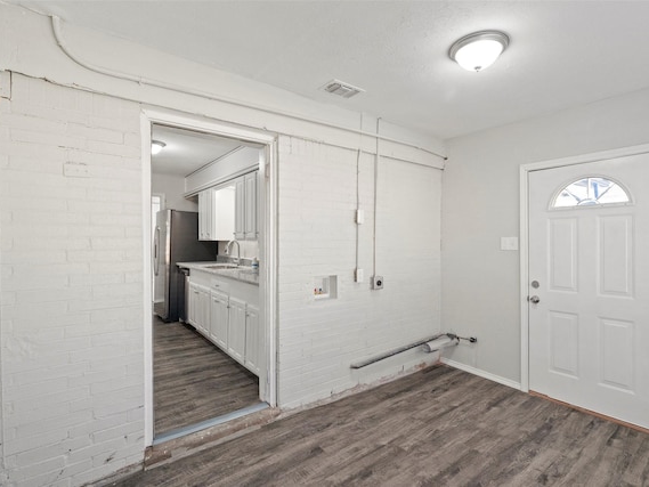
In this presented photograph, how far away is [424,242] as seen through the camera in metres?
3.80

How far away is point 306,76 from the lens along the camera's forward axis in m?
2.51

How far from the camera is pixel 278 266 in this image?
2.76 meters

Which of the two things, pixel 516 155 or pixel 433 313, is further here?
pixel 433 313

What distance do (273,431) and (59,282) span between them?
66.8 inches

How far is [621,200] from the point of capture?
2.64m

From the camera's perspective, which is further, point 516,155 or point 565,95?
point 516,155

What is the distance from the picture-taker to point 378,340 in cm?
339

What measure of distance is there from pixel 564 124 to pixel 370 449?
122 inches

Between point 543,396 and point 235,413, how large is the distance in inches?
107

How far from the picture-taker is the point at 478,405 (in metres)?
2.96

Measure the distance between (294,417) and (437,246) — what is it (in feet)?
7.73

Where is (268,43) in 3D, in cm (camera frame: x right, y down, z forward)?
(-34, -121, 212)

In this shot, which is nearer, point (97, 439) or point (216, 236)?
point (97, 439)

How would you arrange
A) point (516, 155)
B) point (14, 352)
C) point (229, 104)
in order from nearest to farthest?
1. point (14, 352)
2. point (229, 104)
3. point (516, 155)

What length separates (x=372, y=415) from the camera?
110 inches

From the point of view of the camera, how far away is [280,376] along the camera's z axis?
2.78 m

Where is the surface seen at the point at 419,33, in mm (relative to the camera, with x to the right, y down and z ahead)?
(541, -1193, 1947)

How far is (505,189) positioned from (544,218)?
1.53 feet

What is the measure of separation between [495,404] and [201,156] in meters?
4.65

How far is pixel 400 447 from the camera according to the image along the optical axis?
237cm

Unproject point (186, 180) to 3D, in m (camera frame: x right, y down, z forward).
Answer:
(-2.56, -1.17, 6.58)

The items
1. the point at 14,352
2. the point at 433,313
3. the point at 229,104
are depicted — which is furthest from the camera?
the point at 433,313
